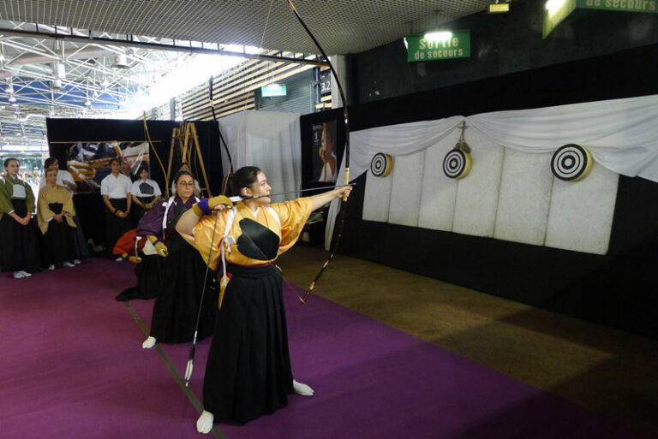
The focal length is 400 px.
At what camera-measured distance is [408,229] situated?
4598 mm

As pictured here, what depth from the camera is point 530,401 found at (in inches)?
77.0

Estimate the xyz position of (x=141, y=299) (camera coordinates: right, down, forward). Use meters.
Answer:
(-1.73, 0.74, 3.73)

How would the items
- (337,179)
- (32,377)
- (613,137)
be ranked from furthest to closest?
(337,179) > (613,137) > (32,377)

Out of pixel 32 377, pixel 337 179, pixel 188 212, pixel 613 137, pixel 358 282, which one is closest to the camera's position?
pixel 188 212

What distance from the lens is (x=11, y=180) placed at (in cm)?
435

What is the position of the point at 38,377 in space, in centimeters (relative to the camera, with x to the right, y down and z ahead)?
(-165, 90, 230)

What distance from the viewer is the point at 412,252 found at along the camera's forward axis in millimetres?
4496

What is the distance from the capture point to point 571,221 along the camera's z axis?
10.3 feet

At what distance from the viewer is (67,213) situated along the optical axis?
5.02 m

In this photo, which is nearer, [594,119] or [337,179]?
[594,119]

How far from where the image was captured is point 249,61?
611cm

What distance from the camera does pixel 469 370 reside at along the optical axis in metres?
2.28

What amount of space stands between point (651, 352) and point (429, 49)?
11.6ft

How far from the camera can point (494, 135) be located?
3.67 m

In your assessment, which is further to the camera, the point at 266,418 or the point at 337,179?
the point at 337,179

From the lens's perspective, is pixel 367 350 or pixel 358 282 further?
pixel 358 282

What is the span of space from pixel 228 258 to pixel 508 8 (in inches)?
138

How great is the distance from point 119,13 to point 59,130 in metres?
2.67

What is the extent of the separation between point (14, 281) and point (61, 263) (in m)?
0.73

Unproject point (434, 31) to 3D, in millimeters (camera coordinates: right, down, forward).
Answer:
(1196, -2130, 4562)

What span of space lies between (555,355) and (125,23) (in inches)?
194

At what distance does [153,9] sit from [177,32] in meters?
0.73
